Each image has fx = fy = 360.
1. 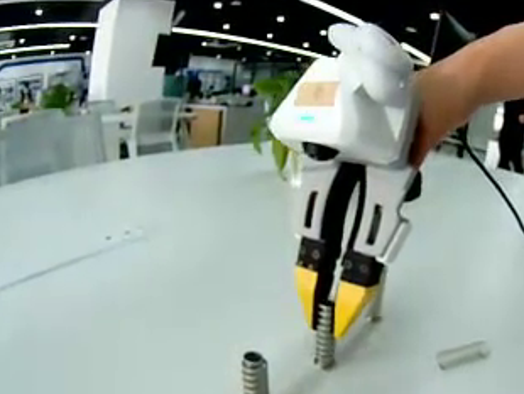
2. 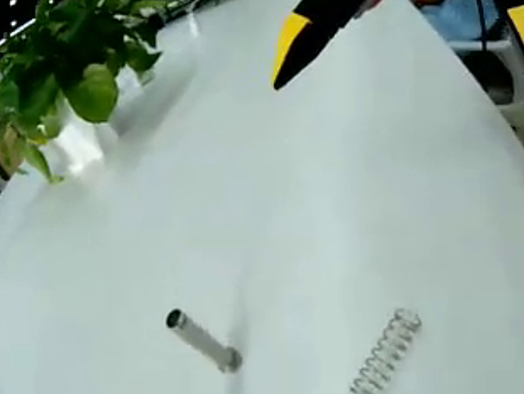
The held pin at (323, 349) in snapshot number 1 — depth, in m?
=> 0.252
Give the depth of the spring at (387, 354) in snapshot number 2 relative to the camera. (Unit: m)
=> 0.166
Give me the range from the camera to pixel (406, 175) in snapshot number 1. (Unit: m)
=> 0.210
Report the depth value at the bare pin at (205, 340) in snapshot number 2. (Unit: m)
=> 0.180
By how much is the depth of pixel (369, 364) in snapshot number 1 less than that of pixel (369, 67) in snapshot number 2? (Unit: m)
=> 0.167
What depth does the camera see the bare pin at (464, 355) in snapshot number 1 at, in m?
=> 0.247
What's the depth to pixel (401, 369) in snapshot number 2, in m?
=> 0.157
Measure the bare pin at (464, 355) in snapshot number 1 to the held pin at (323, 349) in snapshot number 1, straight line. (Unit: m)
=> 0.125
